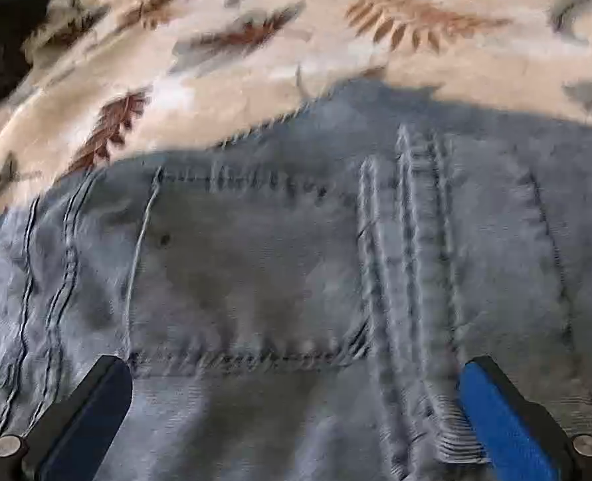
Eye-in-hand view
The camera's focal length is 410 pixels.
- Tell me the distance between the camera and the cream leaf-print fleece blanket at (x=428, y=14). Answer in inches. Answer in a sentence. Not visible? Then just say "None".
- The range from the camera to the cream leaf-print fleece blanket at (x=428, y=14) is 13.2 in.
